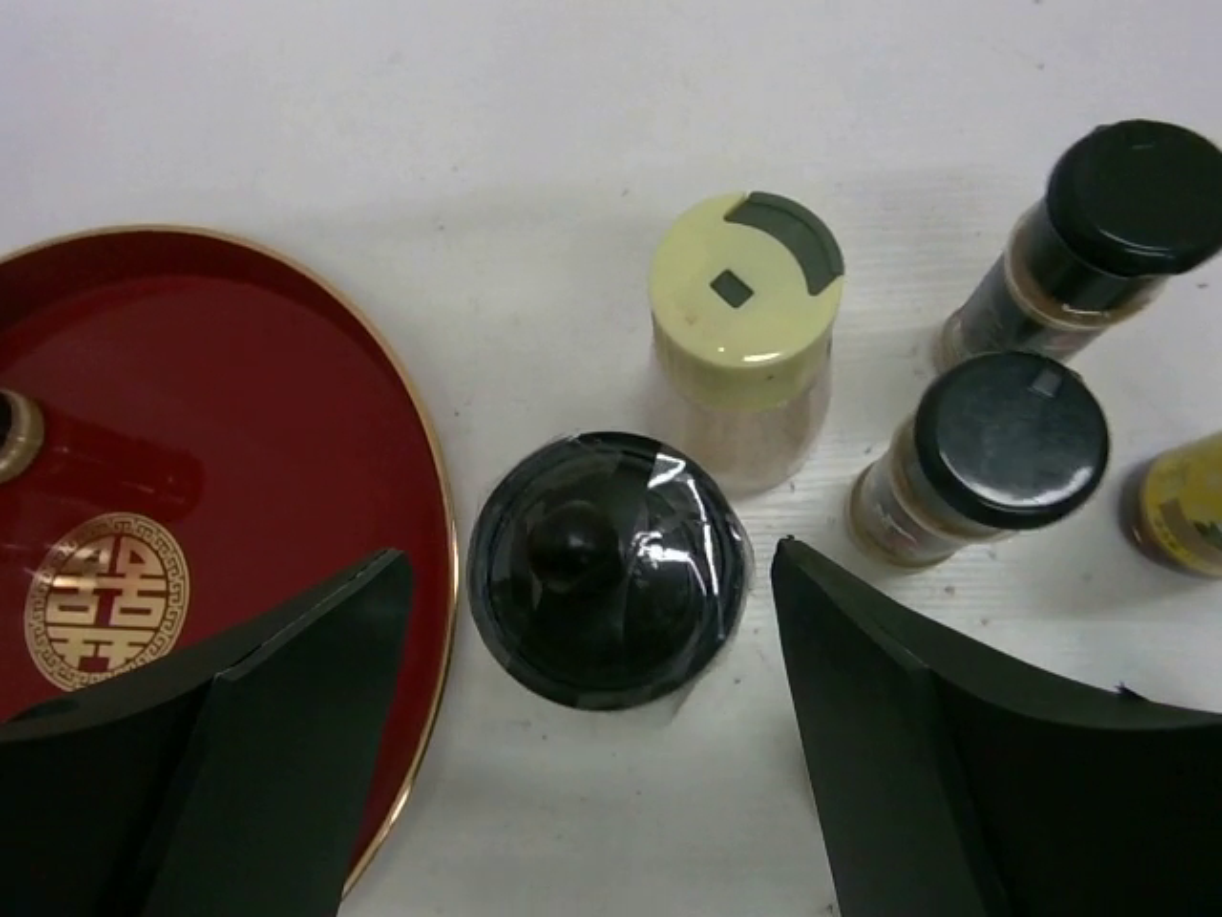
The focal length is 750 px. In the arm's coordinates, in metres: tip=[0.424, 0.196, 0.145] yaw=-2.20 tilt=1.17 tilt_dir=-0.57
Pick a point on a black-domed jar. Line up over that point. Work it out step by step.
Black-domed jar: pixel (608, 568)
Going straight down, the gripper lands at: (589, 562)
Error right in the image ≈ 0.005 m
Error up in the image ≈ -0.002 m
Image right, in the arm's axes = (cos(yaw), sin(yaw)) = (cos(-2.20), sin(-2.20)) = (-0.589, -0.808)
Image up, in the arm's axes = (-sin(yaw), cos(yaw)) = (0.808, -0.589)
Move = error right · image right + error up · image up = 0.005 · (-0.589, -0.808) + (-0.002) · (0.808, -0.589) = (-0.005, -0.003) m
Target = tip + move = (0.424, 0.196) + (-0.005, -0.003) = (0.419, 0.193) m
Distance to move = √((-0.005)² + (-0.003)²) = 0.006 m
Lined up to begin with (within 0.02 m)? 0.006 < 0.02, so yes
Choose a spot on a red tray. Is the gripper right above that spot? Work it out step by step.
Red tray: pixel (249, 383)
Going straight down, the gripper lands at: (589, 562)
Error right in the image ≈ -0.162 m
Error up in the image ≈ 0.097 m
Image right, in the arm's axes = (cos(yaw), sin(yaw)) = (cos(-2.20), sin(-2.20)) = (-0.589, -0.808)
Image up, in the arm's axes = (-sin(yaw), cos(yaw)) = (0.808, -0.589)
Move = error right · image right + error up · image up = -0.162 · (-0.589, -0.808) + 0.097 · (0.808, -0.589) = (0.174, 0.074) m
Target = tip + move = (0.424, 0.196) + (0.174, 0.074) = (0.598, 0.270) m
Distance to move = √(0.174² + 0.074²) = 0.189 m
Lined up (within 0.02 m)? 0.189 ≥ 0.02, so no
